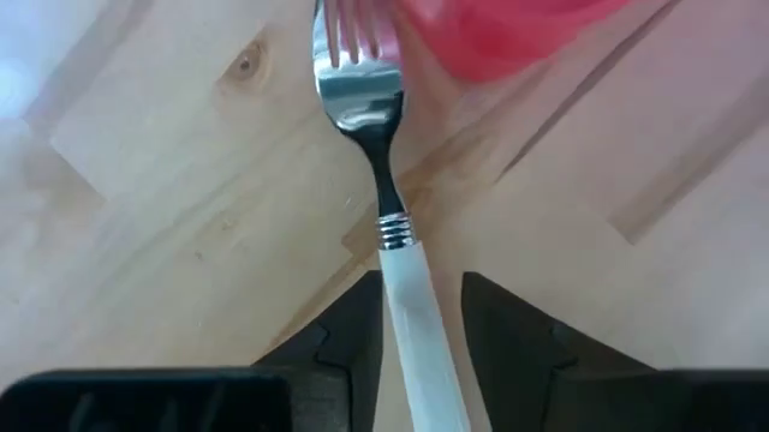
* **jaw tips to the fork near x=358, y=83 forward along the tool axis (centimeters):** 1.9
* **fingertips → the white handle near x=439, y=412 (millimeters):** 40
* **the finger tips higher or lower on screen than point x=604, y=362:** higher
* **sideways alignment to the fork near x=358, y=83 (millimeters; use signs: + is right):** -18
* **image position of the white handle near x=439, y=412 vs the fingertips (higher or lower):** lower
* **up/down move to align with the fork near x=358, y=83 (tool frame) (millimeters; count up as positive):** 54
